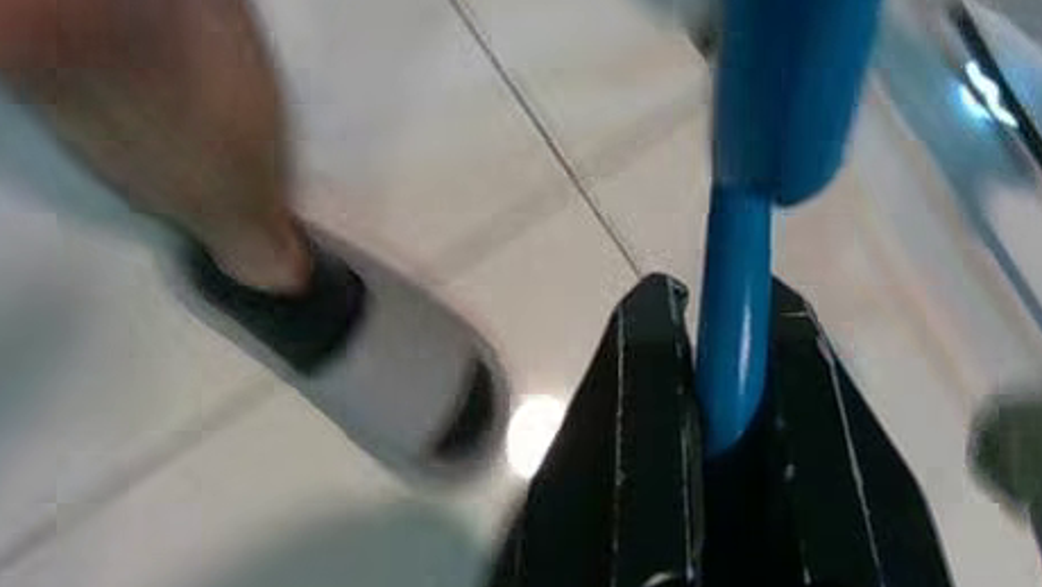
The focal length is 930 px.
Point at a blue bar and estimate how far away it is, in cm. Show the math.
Location: (739, 216)
Edge pixels: (726, 448), (742, 190)
Apparent size = sqrt((742 - 726)^2 + (448 - 190)^2) = 258 px
Actual size ≈ 2.4 cm
Distance from the camera = focal length * actual size / apparent size = 930 * 2.4 / 258 = 8.7 cm
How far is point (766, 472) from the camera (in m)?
0.075
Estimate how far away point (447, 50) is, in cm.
72.8
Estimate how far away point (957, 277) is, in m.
0.809
